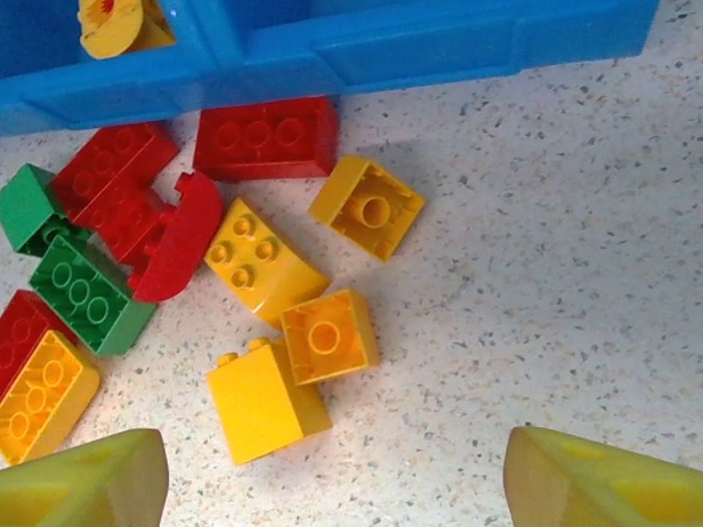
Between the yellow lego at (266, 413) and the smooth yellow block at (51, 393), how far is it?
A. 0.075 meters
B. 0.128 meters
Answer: B
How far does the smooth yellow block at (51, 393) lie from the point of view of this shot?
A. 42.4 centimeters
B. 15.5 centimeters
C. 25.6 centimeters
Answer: C
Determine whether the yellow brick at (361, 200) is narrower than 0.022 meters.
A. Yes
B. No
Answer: B
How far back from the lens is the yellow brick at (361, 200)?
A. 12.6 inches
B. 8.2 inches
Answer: B
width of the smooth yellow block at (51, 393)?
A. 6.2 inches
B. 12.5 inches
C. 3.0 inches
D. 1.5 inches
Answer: D
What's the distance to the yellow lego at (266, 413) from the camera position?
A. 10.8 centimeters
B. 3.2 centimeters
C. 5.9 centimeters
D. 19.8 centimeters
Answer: D
